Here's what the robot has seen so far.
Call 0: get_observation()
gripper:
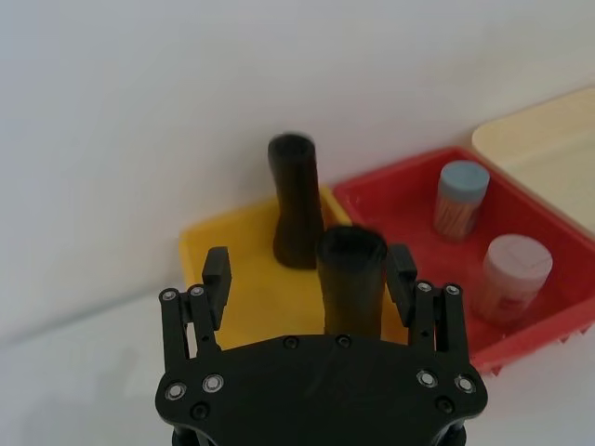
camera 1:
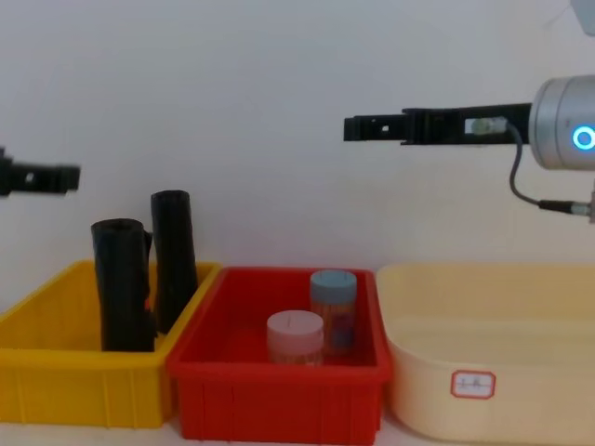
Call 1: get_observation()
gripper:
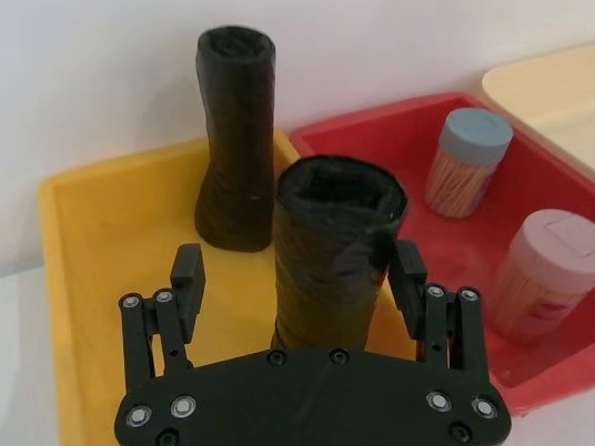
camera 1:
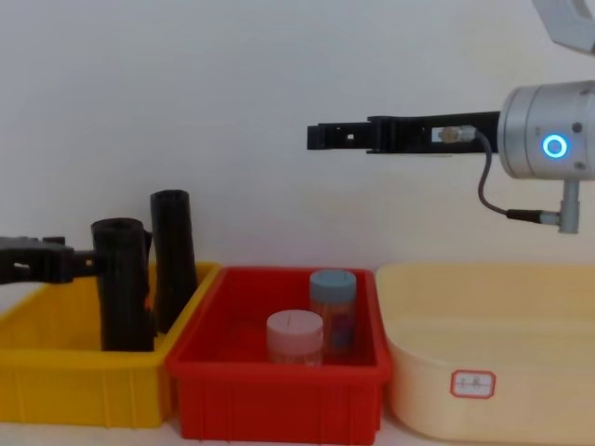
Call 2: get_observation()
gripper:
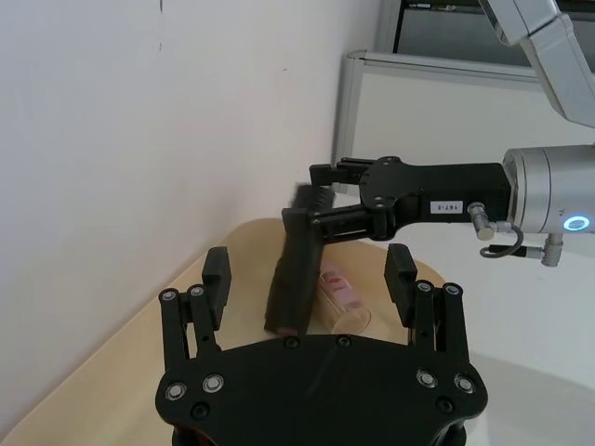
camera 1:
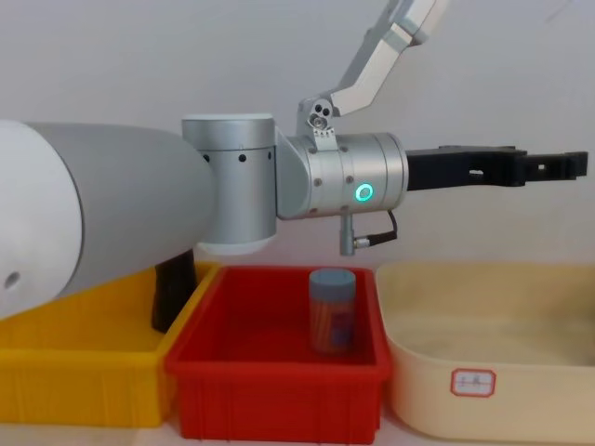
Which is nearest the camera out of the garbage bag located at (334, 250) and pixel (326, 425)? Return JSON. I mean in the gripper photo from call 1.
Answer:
{"estimate": "pixel (326, 425)"}
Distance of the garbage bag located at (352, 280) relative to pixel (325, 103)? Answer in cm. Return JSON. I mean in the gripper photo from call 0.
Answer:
{"estimate_cm": 21.4}
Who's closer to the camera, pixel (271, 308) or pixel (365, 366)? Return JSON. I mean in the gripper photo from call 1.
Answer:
{"estimate": "pixel (365, 366)"}
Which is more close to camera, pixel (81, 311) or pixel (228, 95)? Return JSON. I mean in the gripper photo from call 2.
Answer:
{"estimate": "pixel (81, 311)"}
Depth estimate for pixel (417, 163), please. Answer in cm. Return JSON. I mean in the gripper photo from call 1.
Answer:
{"estimate_cm": 44.2}
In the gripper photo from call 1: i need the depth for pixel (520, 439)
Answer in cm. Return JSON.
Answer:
{"estimate_cm": 27.1}
